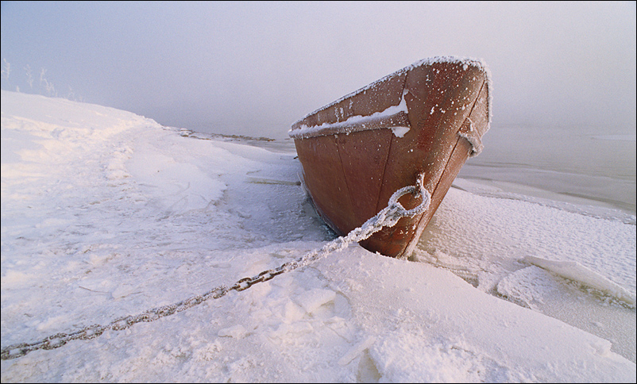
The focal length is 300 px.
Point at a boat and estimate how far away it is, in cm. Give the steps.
Position in the image: (393, 146)
Edges: (317, 211), (487, 68)
Size in pixels = √((487 − 317)² + (211 − 68)²) = 222 px
Physical size ≈ 190.0 cm
Depth = focal length × physical size / size in pixels = 300 × 190.0 / 222 = 256.8 cm
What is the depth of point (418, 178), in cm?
245.8
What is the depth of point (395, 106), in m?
2.400
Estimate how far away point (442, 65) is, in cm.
212.0
